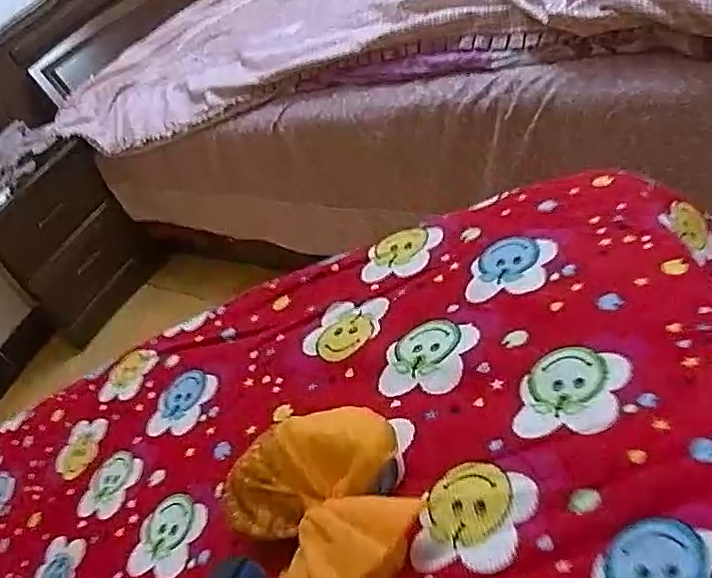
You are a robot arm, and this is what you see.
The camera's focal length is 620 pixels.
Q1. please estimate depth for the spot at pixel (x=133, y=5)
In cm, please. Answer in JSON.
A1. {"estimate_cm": 197.5}

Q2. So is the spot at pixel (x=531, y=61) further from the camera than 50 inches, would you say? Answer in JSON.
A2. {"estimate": false}

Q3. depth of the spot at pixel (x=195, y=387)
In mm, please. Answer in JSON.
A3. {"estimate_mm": 283}

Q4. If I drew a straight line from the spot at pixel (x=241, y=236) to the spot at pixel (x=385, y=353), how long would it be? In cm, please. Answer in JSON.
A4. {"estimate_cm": 121.7}

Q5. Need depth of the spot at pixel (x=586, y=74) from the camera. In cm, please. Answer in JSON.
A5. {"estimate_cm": 63.7}

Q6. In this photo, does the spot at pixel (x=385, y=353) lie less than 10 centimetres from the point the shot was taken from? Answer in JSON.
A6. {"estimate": false}

